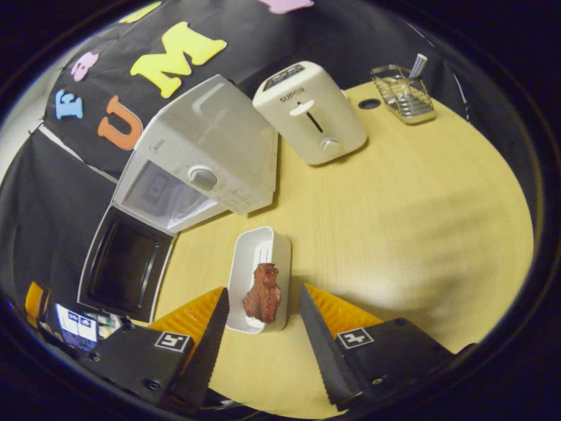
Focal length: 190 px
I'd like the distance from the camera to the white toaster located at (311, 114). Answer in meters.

Roughly 0.223 meters from the viewpoint.

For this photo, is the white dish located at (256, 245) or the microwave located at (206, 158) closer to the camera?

Should be the microwave.

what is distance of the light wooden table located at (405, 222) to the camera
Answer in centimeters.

Close to 18.1 centimeters.

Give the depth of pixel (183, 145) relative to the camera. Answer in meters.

The depth is 0.205 meters.

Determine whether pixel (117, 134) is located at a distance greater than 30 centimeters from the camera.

Yes

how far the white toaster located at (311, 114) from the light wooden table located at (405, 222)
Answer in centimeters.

Estimated: 19.4 centimeters.

